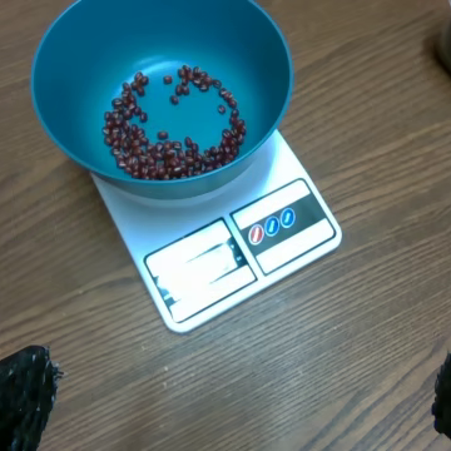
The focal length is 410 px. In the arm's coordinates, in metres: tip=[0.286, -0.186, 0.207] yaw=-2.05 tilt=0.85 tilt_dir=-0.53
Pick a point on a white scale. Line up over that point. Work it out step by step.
White scale: at (217, 243)
Going straight down, the gripper lands at: (232, 385)
Error right in the picture ≈ -0.015 m
Error up in the picture ≈ 0.100 m
Picture right, in the arm's axes = (cos(yaw), sin(yaw)) = (cos(-2.05), sin(-2.05)) = (-0.461, -0.887)
Picture up, in the arm's axes = (-sin(yaw), cos(yaw)) = (0.887, -0.461)
Move = error right × picture right + error up × picture up = -0.015 × (-0.461, -0.887) + 0.100 × (0.887, -0.461) = (0.096, -0.033) m
Goal = tip + move = (0.286, -0.186) + (0.096, -0.033) = (0.382, -0.219) m
Distance to move = √(0.096² + (-0.033)²) = 0.102 m
Lined up before the move (within 0.02 m)? 0.102 ≥ 0.02, so no
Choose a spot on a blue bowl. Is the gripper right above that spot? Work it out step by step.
Blue bowl: at (114, 38)
Going straight down, the gripper lands at: (232, 385)
Error right in the picture ≈ -0.098 m
Error up in the picture ≈ 0.243 m
Picture right, in the arm's axes = (cos(yaw), sin(yaw)) = (cos(-2.05), sin(-2.05)) = (-0.461, -0.887)
Picture up, in the arm's axes = (-sin(yaw), cos(yaw)) = (0.887, -0.461)
Move = error right × picture right + error up × picture up = -0.098 × (-0.461, -0.887) + 0.243 × (0.887, -0.461) = (0.261, -0.025) m
Goal = tip + move = (0.286, -0.186) + (0.261, -0.025) = (0.547, -0.211) m
Distance to move = √(0.261² + (-0.025)²) = 0.262 m
Lined up (within 0.02 m)? 0.262 ≥ 0.02, so no
